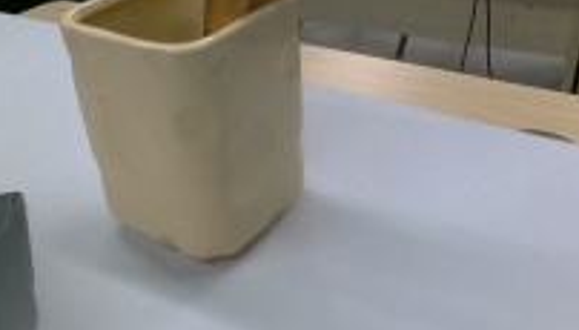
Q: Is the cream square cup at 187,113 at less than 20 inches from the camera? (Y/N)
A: Y
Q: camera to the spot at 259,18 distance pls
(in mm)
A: 244 millimetres
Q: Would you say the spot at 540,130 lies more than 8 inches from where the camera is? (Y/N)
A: Y
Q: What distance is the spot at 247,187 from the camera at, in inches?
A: 10.6 inches
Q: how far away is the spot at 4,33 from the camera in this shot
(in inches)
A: 21.7 inches
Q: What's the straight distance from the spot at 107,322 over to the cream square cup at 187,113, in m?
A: 0.097 metres
